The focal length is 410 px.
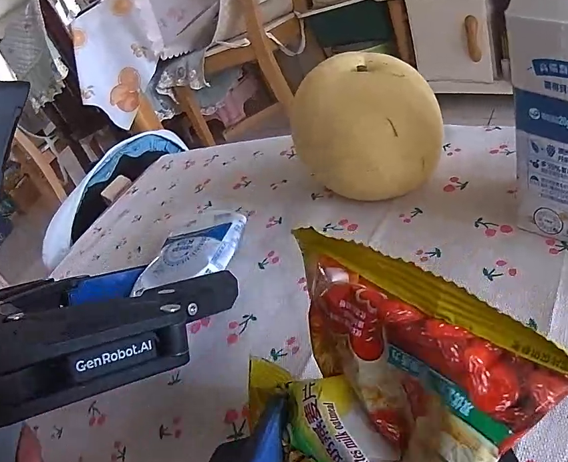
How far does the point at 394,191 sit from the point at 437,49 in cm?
112.8

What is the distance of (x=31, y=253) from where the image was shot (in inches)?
81.32

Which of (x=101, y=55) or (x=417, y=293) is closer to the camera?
(x=417, y=293)

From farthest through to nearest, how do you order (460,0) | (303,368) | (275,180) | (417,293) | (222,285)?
(460,0)
(275,180)
(222,285)
(303,368)
(417,293)

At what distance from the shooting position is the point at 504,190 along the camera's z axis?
0.622 feet

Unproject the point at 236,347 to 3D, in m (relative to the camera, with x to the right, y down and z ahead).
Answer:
(-0.022, 0.051, 0.180)

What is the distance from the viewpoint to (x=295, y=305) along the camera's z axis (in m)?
0.18

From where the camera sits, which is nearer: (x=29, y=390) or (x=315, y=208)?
(x=29, y=390)

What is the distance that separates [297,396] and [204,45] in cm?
137.4

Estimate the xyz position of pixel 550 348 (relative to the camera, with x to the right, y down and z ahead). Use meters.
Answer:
(0.051, 0.022, 0.065)

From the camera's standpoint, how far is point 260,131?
1.67 meters

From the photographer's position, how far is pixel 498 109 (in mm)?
1135

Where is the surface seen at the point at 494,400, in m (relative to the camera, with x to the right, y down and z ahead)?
(0.040, 0.032, 0.066)

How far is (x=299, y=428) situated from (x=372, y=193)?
138 mm

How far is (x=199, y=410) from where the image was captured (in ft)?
0.53

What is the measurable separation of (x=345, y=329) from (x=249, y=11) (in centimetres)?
125.9

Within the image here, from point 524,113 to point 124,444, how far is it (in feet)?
0.72

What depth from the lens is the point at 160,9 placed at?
111.7cm

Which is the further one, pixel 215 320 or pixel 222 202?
pixel 222 202

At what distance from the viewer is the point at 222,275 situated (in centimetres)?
19.3

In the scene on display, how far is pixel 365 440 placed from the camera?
0.09 meters

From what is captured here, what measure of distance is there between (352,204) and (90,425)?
0.19 metres

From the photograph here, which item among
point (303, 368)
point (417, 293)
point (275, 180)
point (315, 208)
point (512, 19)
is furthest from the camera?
point (275, 180)
